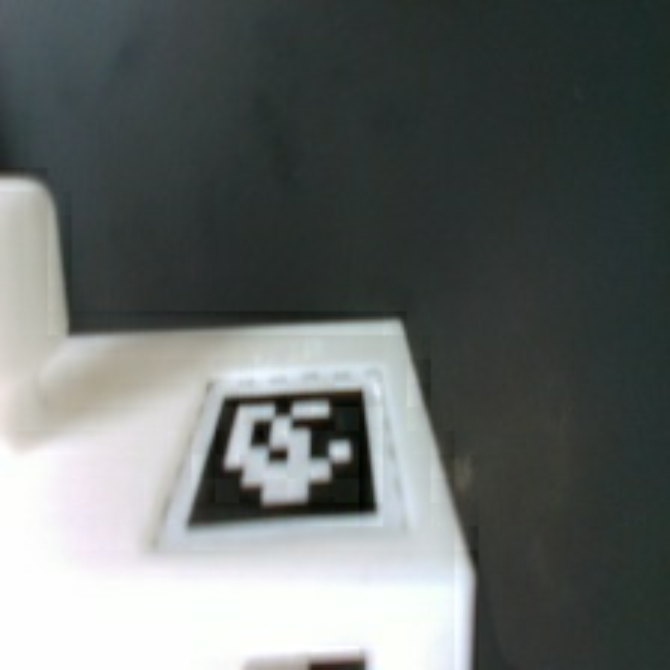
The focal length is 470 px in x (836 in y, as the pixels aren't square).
Query: So is the spot at (207,249) further from the camera than 2 in, would you say?
Result: Yes.
Query: How far off is the spot at (548,638) from the spot at (506,312)? Report lengths in inches. Round it.
Result: 3 in.
Query: The spot at (225,136) from the spot at (64,204), distance? Report lengths in inches. Round it.
Result: 2 in.
Query: Please determine whether the spot at (154,225) is closer to the camera than the spot at (548,638).
Result: Yes.
